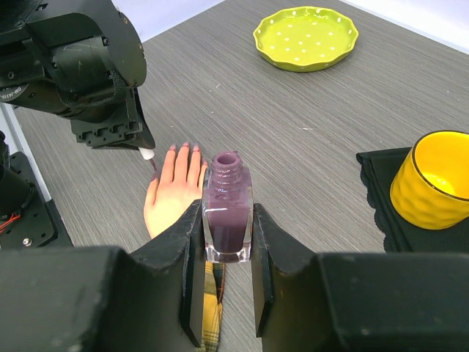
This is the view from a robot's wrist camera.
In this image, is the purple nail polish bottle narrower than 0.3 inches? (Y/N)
N
